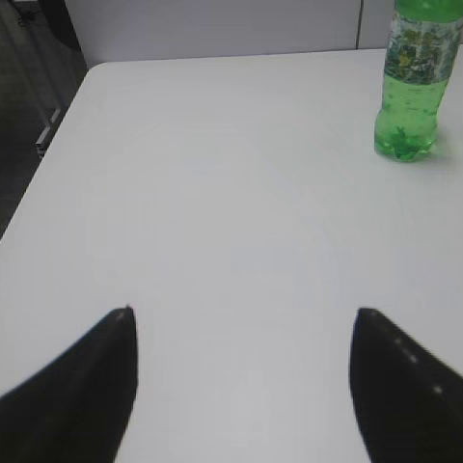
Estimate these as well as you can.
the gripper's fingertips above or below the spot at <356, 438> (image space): above
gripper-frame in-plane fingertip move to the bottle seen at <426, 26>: 14.4 cm right, 8.2 cm up
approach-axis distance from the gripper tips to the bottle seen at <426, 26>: 29.3 cm
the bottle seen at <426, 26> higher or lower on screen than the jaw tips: higher
